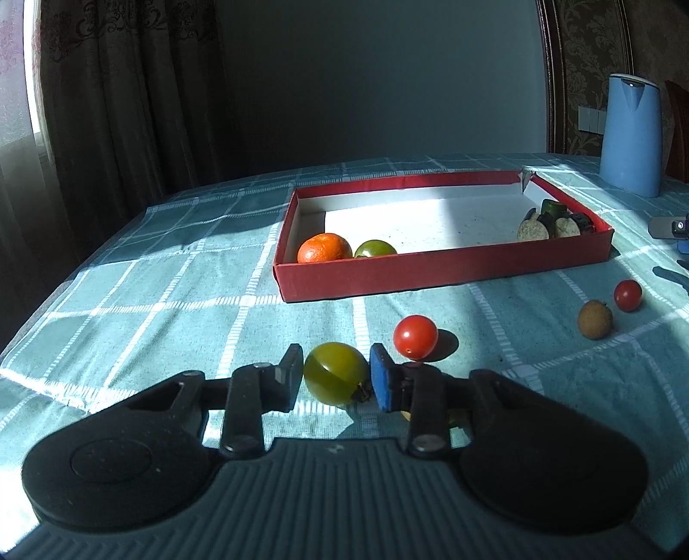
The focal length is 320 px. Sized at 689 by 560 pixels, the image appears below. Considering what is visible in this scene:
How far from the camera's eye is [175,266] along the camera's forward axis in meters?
0.323

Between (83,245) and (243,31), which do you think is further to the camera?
(243,31)

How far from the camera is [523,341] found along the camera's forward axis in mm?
177

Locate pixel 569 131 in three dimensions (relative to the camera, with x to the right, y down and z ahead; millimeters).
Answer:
(804, -493, 812)

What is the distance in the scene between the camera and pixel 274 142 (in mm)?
1236

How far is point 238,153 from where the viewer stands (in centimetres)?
126.5

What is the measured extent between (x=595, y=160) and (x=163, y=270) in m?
0.960

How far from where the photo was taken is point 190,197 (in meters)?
0.591

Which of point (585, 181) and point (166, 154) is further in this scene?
point (166, 154)

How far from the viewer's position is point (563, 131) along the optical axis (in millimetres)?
818

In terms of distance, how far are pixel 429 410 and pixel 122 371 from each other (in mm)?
216

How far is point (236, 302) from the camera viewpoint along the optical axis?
0.827ft

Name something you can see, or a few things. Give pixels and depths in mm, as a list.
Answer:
- green tomato (336, 379): 140 mm
- tablecloth (172, 302): 263 mm
- red box (444, 267): 228 mm

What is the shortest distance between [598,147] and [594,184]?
0.669 metres

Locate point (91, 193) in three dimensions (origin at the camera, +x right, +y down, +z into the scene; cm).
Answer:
(-67.9, -22.3, 68.0)

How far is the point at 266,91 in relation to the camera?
112.5cm

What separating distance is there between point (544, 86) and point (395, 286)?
109.7 cm

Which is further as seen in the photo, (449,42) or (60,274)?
(449,42)
